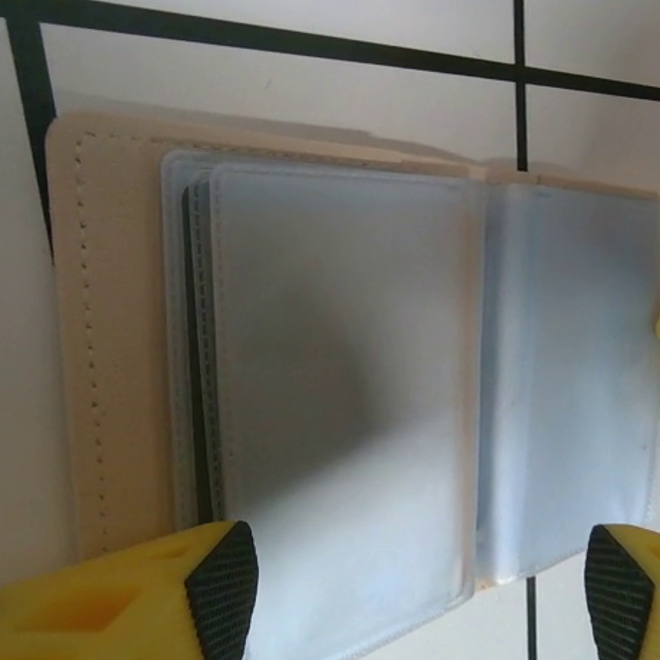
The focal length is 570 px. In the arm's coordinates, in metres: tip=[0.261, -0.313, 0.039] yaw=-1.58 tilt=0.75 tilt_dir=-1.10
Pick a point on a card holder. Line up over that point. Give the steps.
Card holder: pixel (351, 361)
Where the gripper would land: (344, 502)
Offset right in the image ≈ 0.003 m
Offset up in the image ≈ 0.028 m
Image right, in the arm's axes = (cos(yaw), sin(yaw)) = (cos(-1.58), sin(-1.58)) = (-0.009, -1.000)
Image up, in the arm's axes = (-sin(yaw), cos(yaw)) = (1.000, -0.009)
Move = offset right · image right + offset up · image up = 0.003 · (-0.009, -1.000) + 0.028 · (1.000, -0.009) = (0.028, -0.003) m
Goal = tip + move = (0.261, -0.313) + (0.028, -0.003) = (0.289, -0.316) m
Length of the move = √(0.028² + (-0.003)²) = 0.028 m
Already lined up (within 0.02 m)? 0.028 ≥ 0.02, so no
